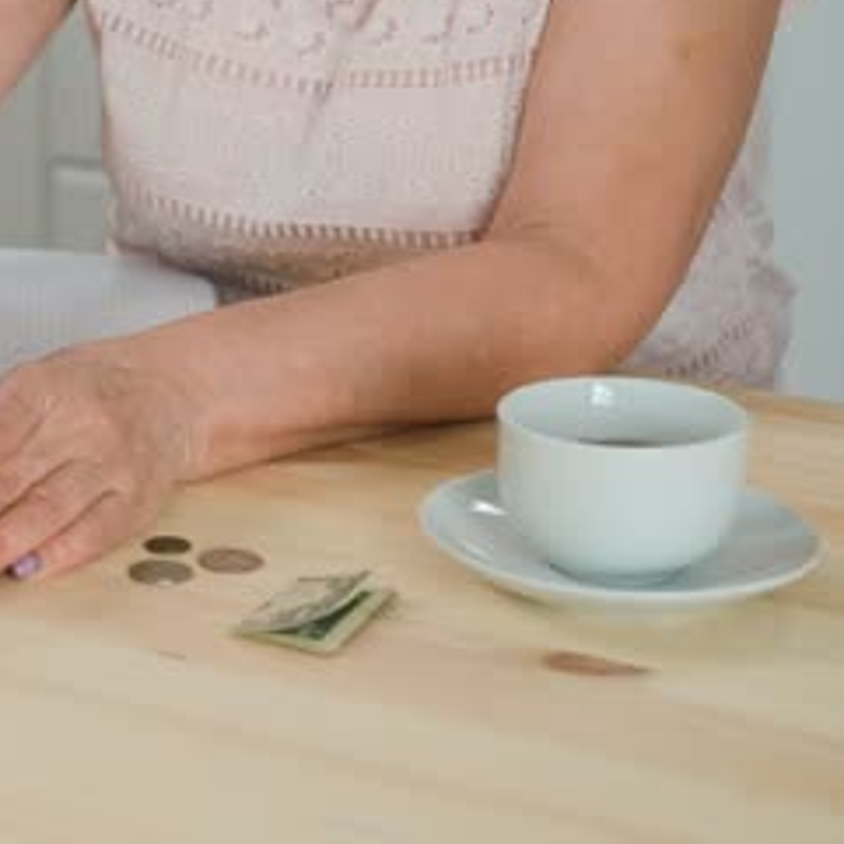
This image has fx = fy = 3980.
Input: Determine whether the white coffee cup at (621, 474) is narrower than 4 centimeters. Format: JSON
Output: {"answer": false}
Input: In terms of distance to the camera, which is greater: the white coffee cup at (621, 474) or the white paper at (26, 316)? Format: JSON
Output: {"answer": "white paper"}
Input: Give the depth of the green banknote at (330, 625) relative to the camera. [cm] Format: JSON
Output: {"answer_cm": 151.9}
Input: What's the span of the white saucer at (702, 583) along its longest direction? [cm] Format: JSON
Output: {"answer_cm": 15.5}
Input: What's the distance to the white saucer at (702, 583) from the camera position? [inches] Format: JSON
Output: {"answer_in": 60.8}
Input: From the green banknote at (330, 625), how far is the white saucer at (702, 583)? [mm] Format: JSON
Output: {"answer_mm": 149}
